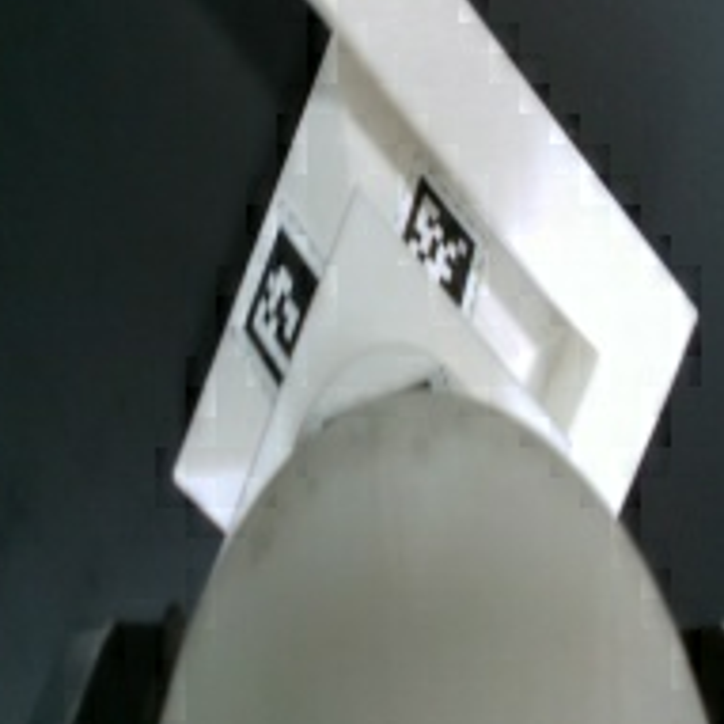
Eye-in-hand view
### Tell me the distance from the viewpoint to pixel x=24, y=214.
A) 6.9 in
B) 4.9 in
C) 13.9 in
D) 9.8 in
A) 6.9 in

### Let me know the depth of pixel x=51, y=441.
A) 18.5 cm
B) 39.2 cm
A) 18.5 cm

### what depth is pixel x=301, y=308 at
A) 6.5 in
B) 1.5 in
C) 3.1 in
A) 6.5 in

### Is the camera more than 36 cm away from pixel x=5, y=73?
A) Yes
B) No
B) No

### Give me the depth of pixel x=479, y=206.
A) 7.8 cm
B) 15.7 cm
B) 15.7 cm

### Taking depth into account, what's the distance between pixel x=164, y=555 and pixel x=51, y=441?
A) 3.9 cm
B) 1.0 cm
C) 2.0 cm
A) 3.9 cm

